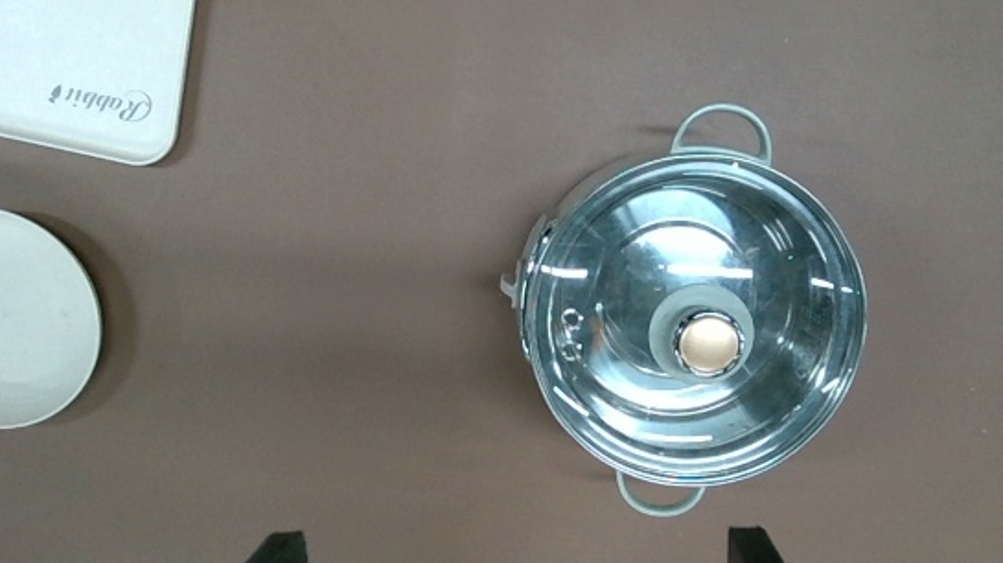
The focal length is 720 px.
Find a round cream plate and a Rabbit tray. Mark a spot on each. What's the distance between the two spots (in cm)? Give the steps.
Round cream plate: at (28, 317), depth ≈ 63.4 cm
Rabbit tray: at (74, 13), depth ≈ 59.0 cm
Difference across the image ≈ 26.6 cm
Depth difference = 63.4 - 59.0 = 4.4 cm
Distance = √(difference across the image² + depth difference²) = √(26.6² + 4.4²) = 27.0 cm
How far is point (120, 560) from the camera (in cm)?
67.6
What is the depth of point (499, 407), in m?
0.65
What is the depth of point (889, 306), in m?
0.63
